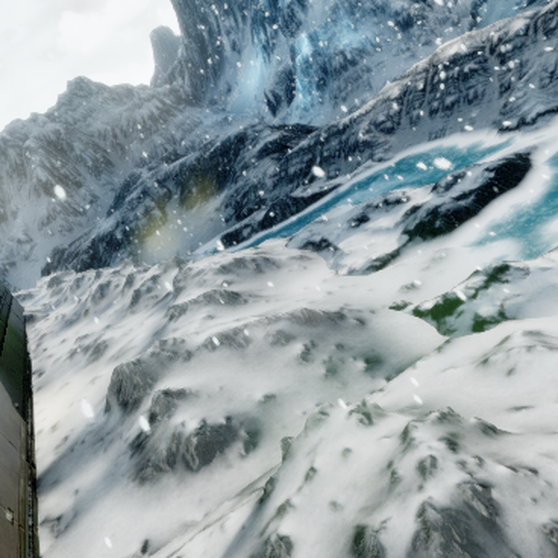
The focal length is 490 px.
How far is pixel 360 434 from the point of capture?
12.6 feet

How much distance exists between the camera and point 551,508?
2.84 meters

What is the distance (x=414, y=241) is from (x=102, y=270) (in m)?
13.2

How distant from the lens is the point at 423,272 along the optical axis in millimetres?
7597

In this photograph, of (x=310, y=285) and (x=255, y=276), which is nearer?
(x=310, y=285)

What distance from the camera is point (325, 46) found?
81.6ft

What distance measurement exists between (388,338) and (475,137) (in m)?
7.26

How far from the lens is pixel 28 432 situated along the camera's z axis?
7.58m

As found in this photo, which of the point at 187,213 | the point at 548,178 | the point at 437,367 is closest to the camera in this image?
the point at 437,367

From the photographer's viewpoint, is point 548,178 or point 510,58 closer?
point 548,178

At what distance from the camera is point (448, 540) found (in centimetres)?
275

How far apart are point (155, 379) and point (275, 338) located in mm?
1736

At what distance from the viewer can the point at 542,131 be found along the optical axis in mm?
9776

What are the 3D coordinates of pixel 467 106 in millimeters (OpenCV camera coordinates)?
(4652, -4346, 12548)

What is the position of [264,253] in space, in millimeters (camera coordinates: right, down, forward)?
(-366, -586, 10848)

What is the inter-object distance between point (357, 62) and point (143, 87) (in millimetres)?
28319

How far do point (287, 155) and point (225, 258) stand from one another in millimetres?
6464

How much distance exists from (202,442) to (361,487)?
238cm

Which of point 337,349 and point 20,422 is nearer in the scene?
point 337,349

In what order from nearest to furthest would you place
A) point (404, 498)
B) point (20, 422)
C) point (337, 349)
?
1. point (404, 498)
2. point (337, 349)
3. point (20, 422)

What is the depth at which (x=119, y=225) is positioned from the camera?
21.8 meters

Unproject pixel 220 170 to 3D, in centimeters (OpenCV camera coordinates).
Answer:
(-246, -450, 1960)

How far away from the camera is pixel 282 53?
33309 mm
